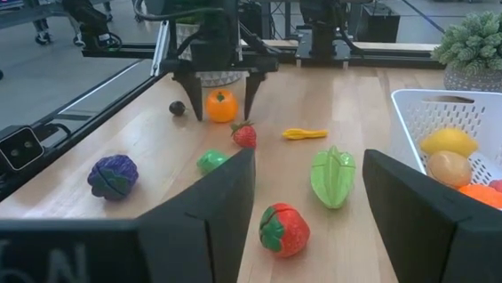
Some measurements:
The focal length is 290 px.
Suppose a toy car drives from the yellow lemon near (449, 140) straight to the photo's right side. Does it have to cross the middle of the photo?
no
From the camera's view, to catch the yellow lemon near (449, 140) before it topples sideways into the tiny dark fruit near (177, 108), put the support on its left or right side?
left
